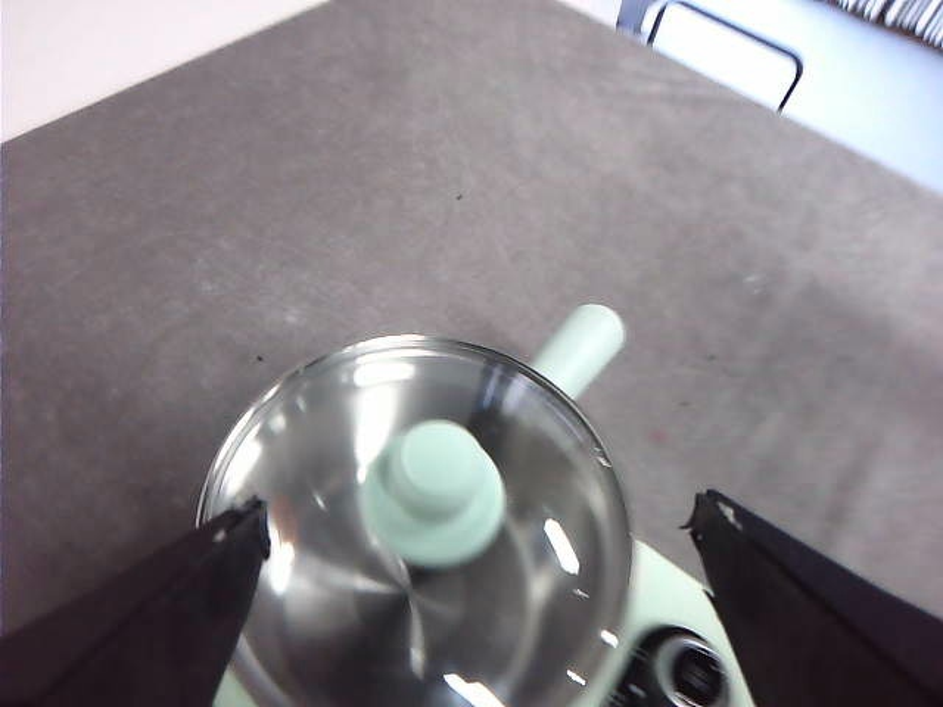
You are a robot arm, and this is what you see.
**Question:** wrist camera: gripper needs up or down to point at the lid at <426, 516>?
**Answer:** down

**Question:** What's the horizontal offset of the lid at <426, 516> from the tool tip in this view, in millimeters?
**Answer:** 19mm to the left

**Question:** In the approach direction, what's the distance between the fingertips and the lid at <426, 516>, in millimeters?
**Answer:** 79mm

